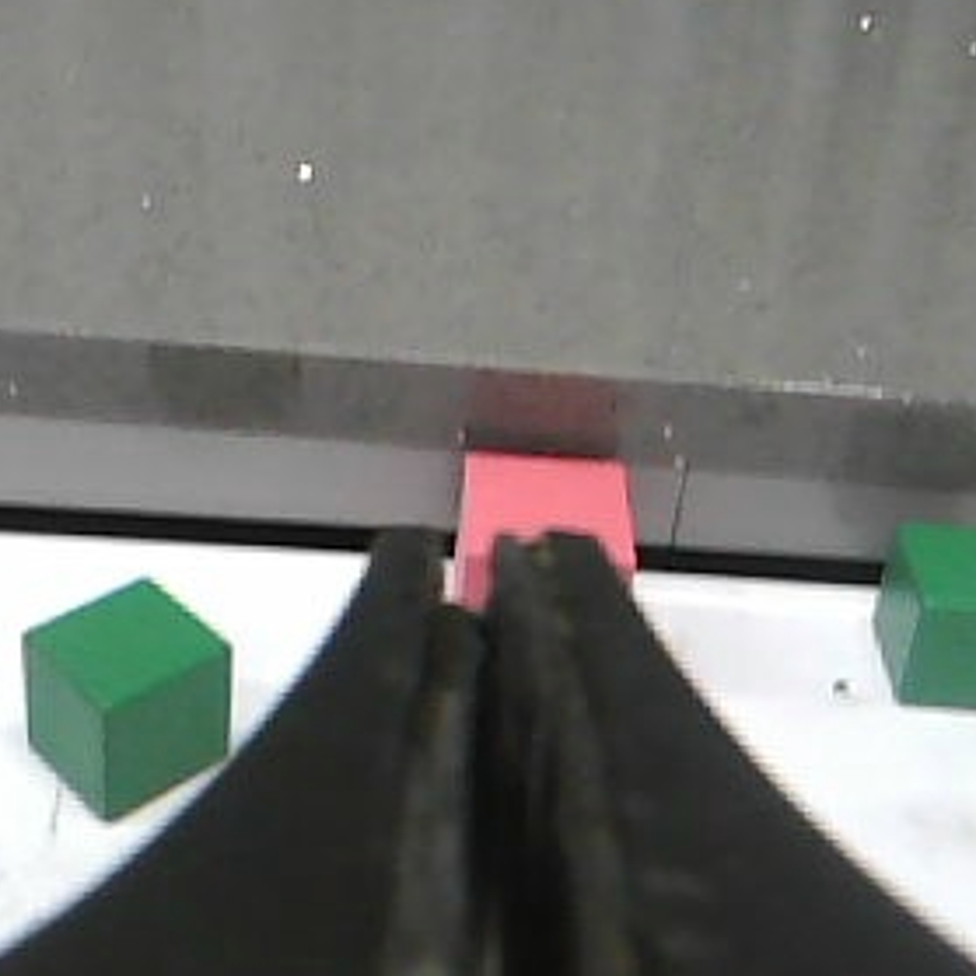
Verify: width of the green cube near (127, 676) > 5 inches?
no
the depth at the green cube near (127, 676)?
about 21.0 inches
